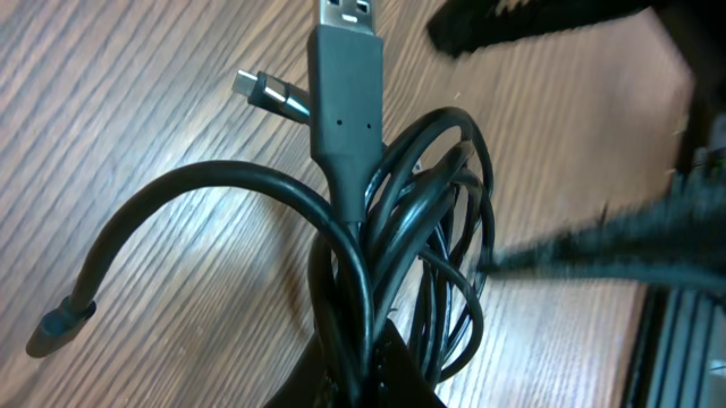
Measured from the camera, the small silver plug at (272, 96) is 0.120 m away.
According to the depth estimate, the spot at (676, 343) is 0.298 m from the camera.
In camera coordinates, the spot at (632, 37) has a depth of 0.356 m.
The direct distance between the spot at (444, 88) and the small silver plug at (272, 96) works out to 0.183 m.
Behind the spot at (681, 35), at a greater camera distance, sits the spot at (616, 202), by 0.198 m.
